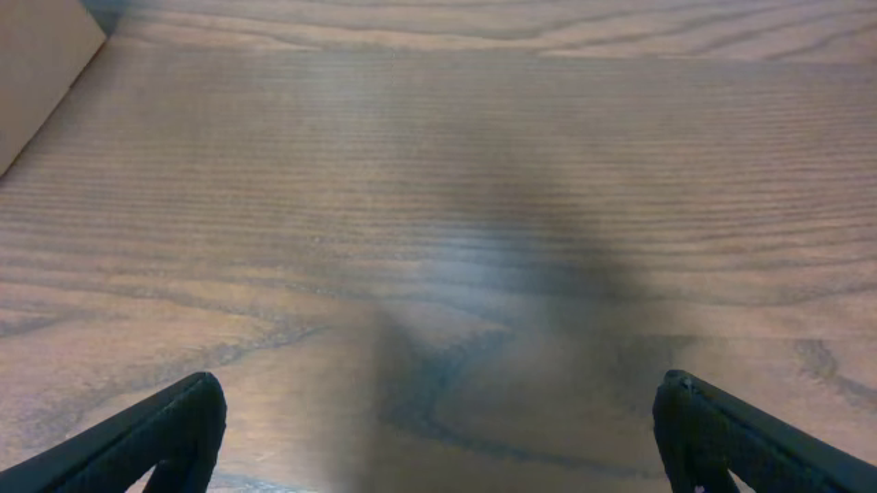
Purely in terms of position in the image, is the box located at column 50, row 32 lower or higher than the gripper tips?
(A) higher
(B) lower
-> A
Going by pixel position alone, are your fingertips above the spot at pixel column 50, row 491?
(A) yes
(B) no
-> A
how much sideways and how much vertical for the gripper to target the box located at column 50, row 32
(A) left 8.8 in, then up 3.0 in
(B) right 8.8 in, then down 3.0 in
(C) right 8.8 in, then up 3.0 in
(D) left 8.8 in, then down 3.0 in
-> A
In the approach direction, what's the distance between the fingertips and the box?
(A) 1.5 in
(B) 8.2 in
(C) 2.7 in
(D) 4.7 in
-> B
